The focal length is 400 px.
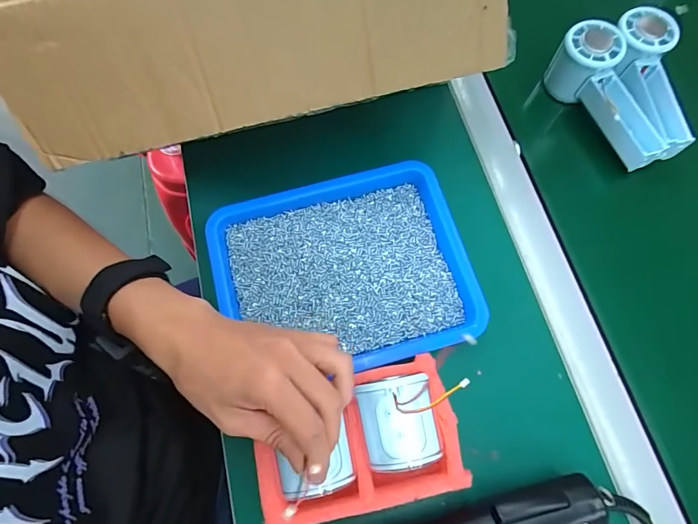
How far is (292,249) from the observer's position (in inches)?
14.40

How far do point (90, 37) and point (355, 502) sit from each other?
0.356 metres

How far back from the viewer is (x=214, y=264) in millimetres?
352

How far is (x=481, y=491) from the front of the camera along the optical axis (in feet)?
1.013

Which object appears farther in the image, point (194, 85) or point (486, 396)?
point (486, 396)

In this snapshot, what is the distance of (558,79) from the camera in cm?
42.8

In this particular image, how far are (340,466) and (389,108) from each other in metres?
0.352

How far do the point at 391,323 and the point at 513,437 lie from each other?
0.441 feet

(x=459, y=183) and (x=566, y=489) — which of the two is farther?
(x=459, y=183)

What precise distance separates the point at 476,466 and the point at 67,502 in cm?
29.9

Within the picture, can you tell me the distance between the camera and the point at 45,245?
0.979ft

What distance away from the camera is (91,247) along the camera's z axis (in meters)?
0.315

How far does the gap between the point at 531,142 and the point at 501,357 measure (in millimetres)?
306

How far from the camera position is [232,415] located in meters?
0.237

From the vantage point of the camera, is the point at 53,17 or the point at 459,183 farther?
the point at 459,183

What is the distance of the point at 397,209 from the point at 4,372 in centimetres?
31.5

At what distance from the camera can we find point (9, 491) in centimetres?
23.6

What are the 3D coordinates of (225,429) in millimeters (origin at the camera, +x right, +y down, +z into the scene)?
(-74, 100, 239)

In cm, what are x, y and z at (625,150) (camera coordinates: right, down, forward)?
(27.2, -10.9, 39.3)

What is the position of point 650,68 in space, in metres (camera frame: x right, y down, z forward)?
(0.312, -0.200, 0.412)

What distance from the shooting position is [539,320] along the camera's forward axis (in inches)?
14.26

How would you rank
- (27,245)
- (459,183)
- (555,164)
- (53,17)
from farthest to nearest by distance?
(555,164)
(459,183)
(27,245)
(53,17)

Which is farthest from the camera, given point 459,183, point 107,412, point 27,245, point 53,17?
point 459,183
